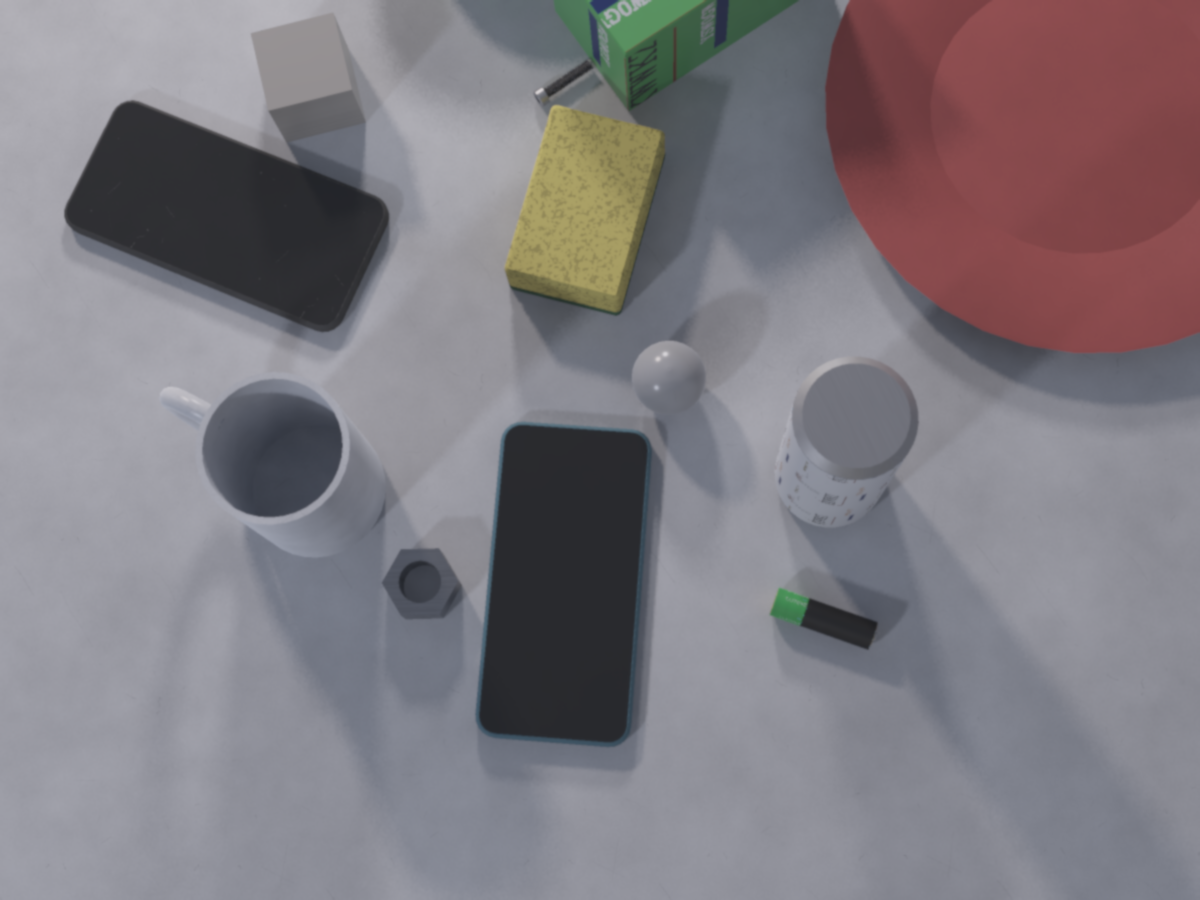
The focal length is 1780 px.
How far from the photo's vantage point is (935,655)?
85.3 cm

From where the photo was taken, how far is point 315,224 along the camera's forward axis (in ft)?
2.96

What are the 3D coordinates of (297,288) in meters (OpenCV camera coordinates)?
(-0.152, -0.081, 0.895)

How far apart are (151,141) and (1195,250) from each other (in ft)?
1.74

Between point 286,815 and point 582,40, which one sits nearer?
point 286,815

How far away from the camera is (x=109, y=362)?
89.9 cm

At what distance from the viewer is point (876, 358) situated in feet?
2.90

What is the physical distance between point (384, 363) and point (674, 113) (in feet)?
0.65

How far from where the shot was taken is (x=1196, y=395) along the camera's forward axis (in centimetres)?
87.4

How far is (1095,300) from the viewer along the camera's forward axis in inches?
34.41

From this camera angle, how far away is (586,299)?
0.88m

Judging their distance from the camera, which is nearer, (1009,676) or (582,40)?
(1009,676)

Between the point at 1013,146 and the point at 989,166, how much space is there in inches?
0.64

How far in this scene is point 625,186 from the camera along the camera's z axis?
875 millimetres

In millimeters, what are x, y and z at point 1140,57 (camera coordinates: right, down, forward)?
(275, -200, 906)

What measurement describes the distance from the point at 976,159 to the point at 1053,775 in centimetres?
30.7
